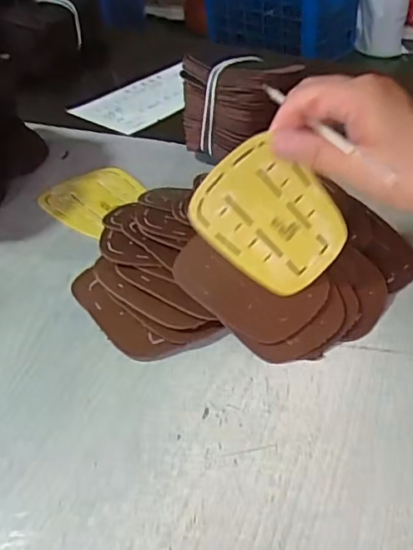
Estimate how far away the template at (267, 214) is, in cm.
34.0
